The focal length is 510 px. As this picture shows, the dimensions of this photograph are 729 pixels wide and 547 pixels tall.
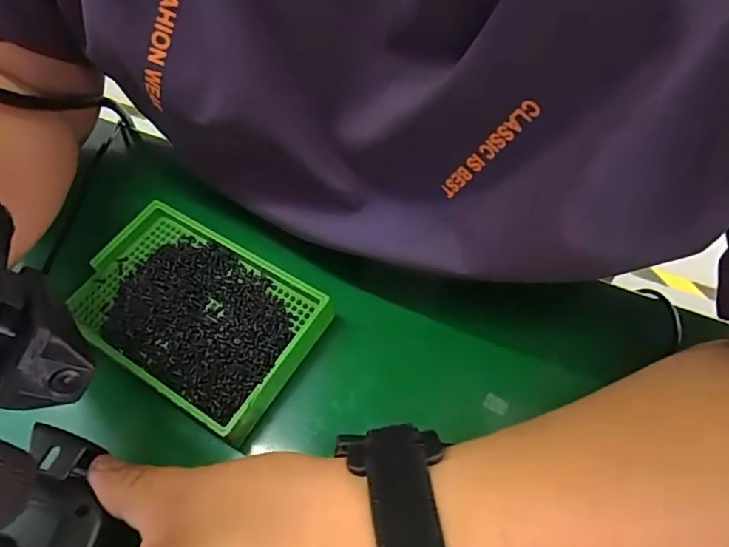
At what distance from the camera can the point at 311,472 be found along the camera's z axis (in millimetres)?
178

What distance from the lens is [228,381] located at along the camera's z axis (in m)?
0.264

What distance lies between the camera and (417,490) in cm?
16.9

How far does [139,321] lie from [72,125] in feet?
0.431

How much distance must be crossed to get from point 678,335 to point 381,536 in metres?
0.202

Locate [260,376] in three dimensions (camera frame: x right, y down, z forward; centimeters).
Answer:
(-5.3, 5.3, 26.1)

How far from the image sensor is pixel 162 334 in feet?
0.925

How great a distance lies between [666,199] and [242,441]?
22.4 centimetres

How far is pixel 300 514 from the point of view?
0.164 meters

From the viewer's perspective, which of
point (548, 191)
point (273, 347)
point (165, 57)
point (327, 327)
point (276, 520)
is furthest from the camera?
point (327, 327)

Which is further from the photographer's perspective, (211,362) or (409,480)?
(211,362)

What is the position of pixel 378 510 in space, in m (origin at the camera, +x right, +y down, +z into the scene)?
(0.005, 0.078, 0.168)

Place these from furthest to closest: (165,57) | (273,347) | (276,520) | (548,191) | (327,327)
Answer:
(327,327), (273,347), (165,57), (548,191), (276,520)

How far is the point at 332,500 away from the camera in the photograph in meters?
0.168

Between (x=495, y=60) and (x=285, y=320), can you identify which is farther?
(x=285, y=320)

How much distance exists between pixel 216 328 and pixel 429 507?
16.1 cm

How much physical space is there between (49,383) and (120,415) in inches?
4.16

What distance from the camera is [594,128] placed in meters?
0.171

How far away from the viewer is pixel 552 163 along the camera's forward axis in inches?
7.41

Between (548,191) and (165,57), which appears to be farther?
(165,57)

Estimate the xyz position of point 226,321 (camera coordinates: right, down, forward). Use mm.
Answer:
(-77, 27, 284)

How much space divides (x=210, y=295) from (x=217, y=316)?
14 mm

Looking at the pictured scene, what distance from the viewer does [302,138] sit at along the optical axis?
0.810ft
